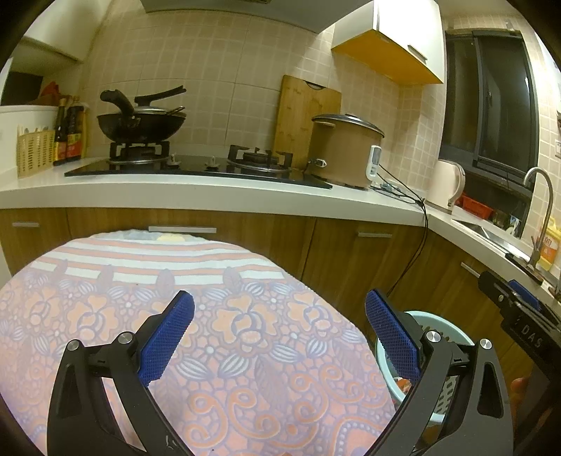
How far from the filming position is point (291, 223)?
47.9 cm

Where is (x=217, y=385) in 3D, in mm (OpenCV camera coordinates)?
(-59, 145, 159)

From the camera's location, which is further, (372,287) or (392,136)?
(392,136)

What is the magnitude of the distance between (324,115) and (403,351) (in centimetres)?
72.0

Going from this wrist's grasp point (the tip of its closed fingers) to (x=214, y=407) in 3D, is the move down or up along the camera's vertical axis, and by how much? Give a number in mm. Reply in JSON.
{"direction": "down", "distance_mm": 120}

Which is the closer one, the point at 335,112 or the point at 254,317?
the point at 254,317

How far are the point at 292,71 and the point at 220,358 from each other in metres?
1.082

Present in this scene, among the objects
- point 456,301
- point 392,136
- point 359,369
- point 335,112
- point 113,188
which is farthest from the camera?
point 392,136

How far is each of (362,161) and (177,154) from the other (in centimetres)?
74.1

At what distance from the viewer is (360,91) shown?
92.9 centimetres

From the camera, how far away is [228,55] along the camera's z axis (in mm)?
692

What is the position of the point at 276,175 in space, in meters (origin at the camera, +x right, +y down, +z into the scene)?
(-0.010, -0.151, 0.564)

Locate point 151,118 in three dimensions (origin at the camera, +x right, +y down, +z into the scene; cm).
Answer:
(-34.1, -30.2, 43.8)

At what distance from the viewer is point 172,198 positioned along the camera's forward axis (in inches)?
14.23

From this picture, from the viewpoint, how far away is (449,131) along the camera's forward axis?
988mm

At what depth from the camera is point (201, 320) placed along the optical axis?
229mm

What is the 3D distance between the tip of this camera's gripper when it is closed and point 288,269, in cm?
40.9

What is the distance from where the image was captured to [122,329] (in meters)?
0.176

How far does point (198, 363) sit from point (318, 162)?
0.645 meters

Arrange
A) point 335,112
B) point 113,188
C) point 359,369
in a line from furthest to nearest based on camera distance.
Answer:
point 335,112, point 113,188, point 359,369

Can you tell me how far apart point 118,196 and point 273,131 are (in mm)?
762

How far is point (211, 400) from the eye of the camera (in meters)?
0.142

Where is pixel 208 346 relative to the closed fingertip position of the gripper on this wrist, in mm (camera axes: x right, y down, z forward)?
(-77, 88, 69)

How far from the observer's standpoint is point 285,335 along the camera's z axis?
23.4 centimetres

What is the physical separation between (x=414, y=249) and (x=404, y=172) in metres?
0.605

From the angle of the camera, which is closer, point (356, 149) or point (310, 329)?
point (310, 329)

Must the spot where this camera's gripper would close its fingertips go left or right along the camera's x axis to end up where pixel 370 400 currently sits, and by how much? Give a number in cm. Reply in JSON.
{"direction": "right", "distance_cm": 9.6}
